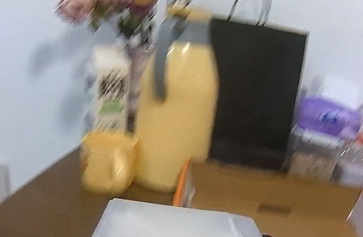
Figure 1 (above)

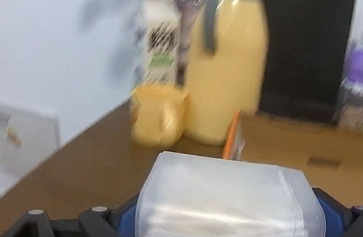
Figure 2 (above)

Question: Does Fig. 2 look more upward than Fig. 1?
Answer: No

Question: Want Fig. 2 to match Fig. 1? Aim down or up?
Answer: Up

